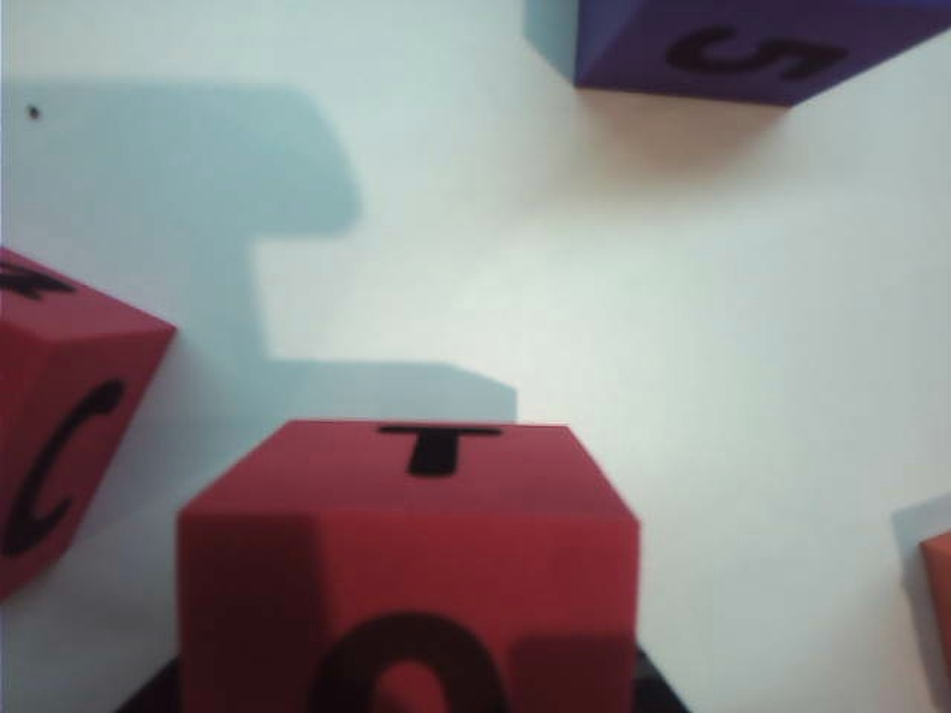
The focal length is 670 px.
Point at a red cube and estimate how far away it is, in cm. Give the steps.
Location: (391, 568)
Endpoints: (179, 566), (636, 566)
Size in pixels = 636 − 179 = 457 px
Physical size ≈ 5.0 cm
Depth = focal length × physical size / size in pixels = 670 × 5.0 / 457 = 7.3 cm
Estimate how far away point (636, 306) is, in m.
0.149
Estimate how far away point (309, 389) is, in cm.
14.0
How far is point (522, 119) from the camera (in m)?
0.142
